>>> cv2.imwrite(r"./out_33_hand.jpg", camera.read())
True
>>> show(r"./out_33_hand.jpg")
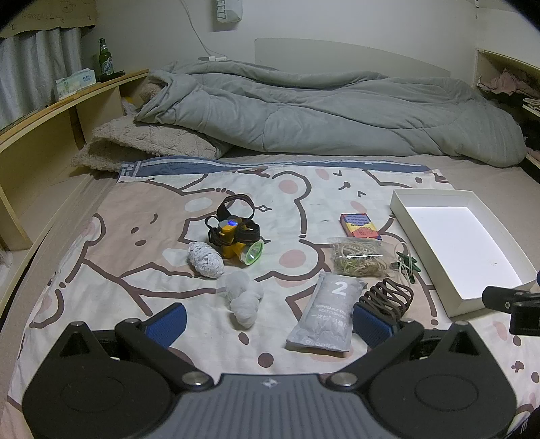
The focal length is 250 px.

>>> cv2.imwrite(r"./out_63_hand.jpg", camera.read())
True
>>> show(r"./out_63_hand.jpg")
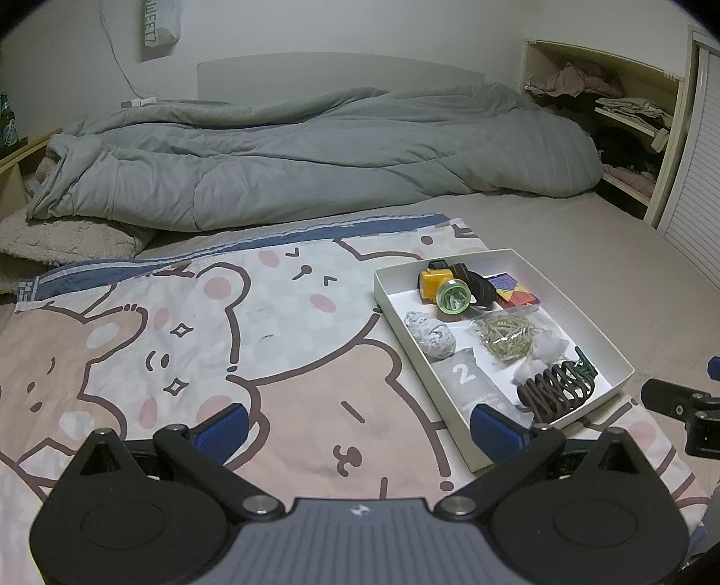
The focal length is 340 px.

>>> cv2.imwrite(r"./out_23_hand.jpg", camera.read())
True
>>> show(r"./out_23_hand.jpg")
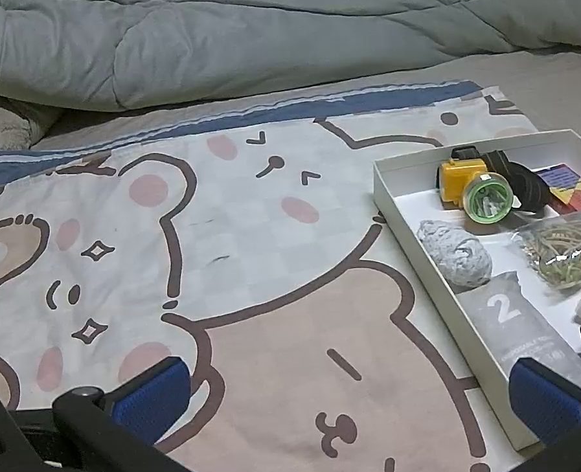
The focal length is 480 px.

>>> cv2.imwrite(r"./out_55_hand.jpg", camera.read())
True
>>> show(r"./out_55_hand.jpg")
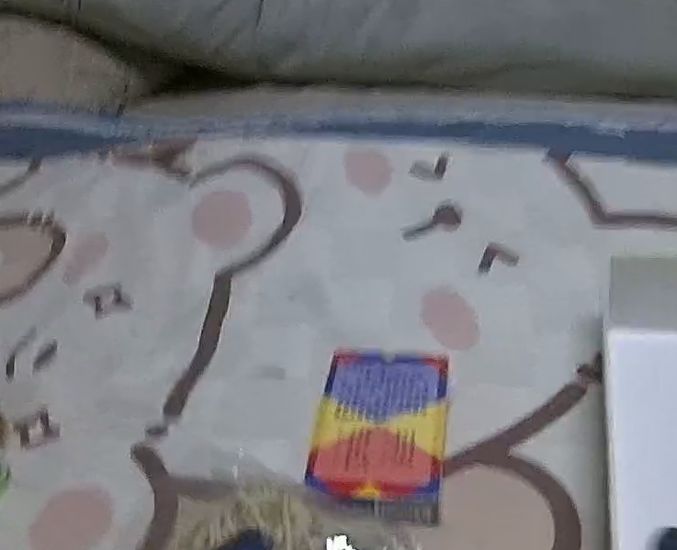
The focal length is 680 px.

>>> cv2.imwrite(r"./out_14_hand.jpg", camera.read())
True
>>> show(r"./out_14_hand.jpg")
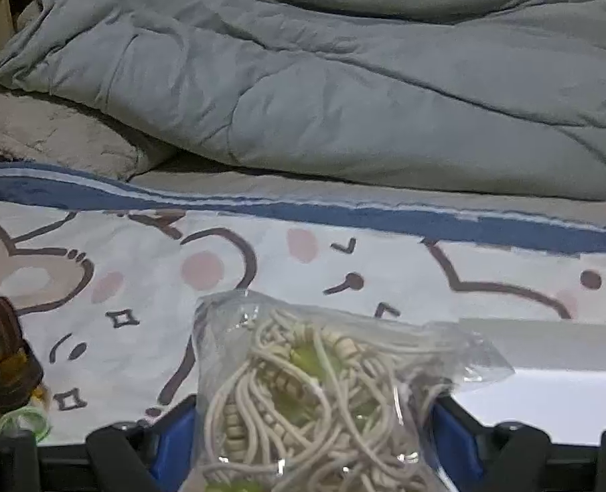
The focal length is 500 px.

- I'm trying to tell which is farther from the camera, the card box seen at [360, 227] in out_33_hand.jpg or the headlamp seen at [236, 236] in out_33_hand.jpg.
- the card box
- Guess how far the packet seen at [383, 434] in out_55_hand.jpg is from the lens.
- 30.0cm
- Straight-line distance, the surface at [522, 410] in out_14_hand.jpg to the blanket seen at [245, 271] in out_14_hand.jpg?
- 28.1cm
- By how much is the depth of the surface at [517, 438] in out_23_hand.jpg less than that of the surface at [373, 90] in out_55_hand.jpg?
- 34.9cm
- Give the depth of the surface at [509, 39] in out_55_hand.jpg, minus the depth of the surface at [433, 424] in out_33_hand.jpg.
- 54.1cm
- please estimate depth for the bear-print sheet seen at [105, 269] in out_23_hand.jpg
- 45.9cm
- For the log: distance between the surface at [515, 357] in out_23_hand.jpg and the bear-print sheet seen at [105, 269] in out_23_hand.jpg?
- 38.2cm
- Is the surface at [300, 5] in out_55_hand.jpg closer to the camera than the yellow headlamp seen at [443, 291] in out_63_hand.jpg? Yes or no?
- no
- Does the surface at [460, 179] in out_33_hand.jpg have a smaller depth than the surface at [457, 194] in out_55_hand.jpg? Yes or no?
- no
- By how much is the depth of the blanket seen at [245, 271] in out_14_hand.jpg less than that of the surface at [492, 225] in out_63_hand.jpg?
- 26.6cm
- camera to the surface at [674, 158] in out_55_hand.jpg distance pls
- 45.4cm
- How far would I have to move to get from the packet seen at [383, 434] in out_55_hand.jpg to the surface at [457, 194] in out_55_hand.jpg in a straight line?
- 18.9cm
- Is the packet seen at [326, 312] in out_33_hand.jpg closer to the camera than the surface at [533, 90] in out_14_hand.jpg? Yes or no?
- yes
